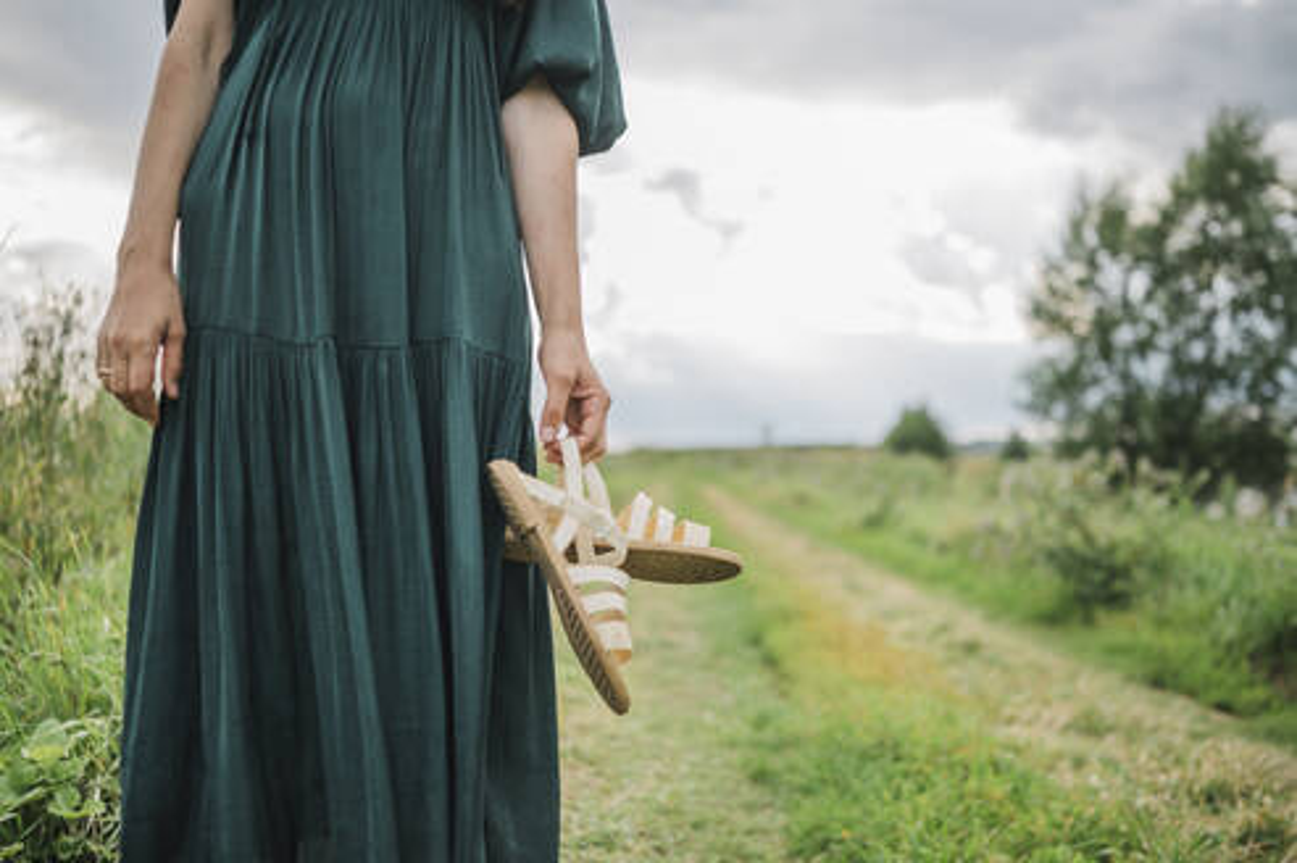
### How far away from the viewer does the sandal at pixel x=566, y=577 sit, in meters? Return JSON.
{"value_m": 0.930}

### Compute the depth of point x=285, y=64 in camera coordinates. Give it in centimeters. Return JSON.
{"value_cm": 105.6}

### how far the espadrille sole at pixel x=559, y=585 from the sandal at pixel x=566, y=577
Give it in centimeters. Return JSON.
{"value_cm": 0.9}

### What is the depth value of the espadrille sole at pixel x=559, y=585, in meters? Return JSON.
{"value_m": 0.927}

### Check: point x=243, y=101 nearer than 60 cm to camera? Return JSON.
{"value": false}

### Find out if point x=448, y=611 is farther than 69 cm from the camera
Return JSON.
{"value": true}

